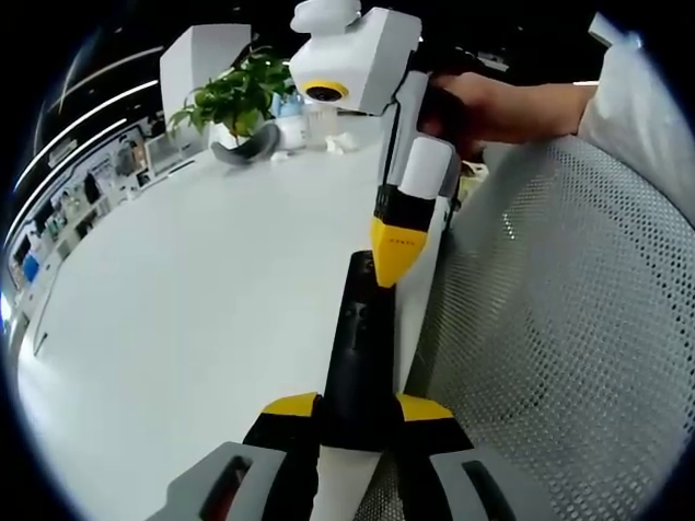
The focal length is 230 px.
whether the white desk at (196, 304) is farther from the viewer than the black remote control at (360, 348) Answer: yes
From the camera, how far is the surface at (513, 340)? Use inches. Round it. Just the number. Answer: 4
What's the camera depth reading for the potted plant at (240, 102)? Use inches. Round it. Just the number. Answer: 17
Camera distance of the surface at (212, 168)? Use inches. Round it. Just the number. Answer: 22
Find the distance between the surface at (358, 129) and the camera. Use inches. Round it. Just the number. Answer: 30
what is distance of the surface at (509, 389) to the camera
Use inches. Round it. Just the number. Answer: 3
